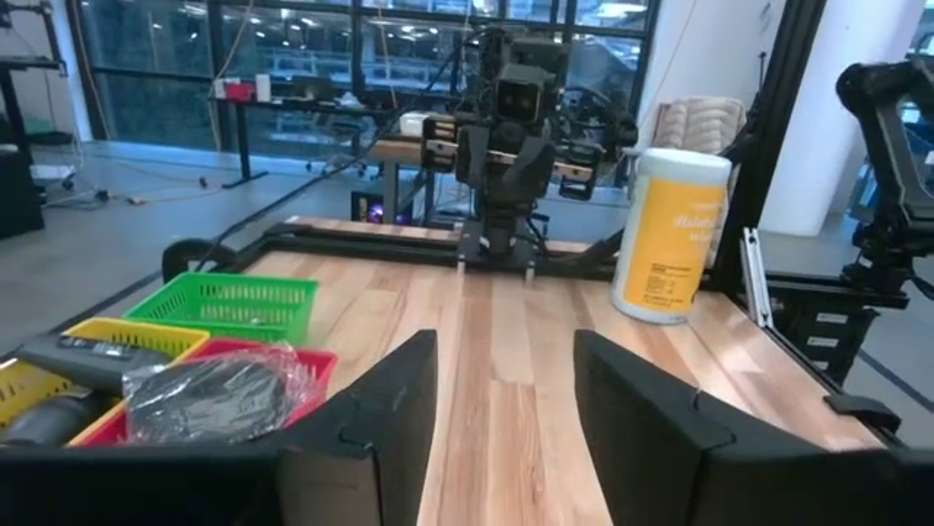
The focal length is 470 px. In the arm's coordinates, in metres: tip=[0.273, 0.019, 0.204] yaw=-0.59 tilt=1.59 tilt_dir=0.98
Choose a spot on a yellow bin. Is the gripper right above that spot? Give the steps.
Yellow bin: at (31, 385)
Spot straight below the gripper: below the picture
Error right in the picture ≈ -0.335 m
Error up in the picture ≈ 0.213 m
Picture right, in the arm's axes = (cos(yaw), sin(yaw)) = (cos(-0.59), sin(-0.59)) = (0.831, -0.556)
Picture up, in the arm's axes = (-sin(yaw), cos(yaw)) = (0.556, 0.831)
Move = error right × picture right + error up × picture up = -0.335 × (0.831, -0.556) + 0.213 × (0.556, 0.831) = (-0.160, 0.363) m
Goal = tip + move = (0.273, 0.019) + (-0.160, 0.363) = (0.113, 0.382) m
Distance to move = √((-0.160)² + 0.363²) = 0.397 m
Lined up (within 0.02 m)? 0.397 ≥ 0.02, so no
